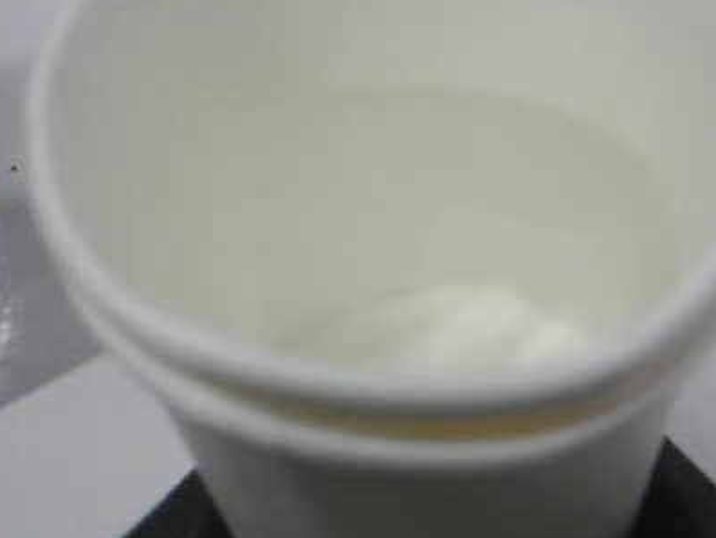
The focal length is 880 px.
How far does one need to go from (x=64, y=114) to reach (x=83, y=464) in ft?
0.378

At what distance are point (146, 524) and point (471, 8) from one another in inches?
2.60

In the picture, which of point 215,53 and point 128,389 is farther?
point 128,389

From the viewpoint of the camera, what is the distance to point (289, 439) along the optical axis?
0.217ft

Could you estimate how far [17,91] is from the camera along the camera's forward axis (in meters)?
0.305

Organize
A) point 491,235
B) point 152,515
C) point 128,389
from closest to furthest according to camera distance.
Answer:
point 152,515 → point 491,235 → point 128,389

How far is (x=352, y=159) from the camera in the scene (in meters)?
0.114

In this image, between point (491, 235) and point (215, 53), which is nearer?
point (215, 53)

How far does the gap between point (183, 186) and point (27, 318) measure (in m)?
0.131

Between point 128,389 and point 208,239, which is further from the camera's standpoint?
point 128,389

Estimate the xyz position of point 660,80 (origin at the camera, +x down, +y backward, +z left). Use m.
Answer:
(-0.019, -0.089, -0.031)

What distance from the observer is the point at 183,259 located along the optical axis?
10.3 centimetres

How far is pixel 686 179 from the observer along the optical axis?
9.0 cm

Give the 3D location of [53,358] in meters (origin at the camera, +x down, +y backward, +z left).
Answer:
(0.020, -0.205, 0.067)

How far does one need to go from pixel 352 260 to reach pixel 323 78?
0.095 ft

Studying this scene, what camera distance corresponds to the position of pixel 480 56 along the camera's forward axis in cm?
10.4

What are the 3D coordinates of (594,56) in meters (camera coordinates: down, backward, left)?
(-0.023, -0.096, -0.026)

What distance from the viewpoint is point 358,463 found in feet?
0.214

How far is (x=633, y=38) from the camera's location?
0.296 ft

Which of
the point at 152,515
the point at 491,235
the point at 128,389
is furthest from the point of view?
the point at 128,389

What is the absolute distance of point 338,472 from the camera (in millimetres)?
67

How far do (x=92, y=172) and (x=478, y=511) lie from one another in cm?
4.7
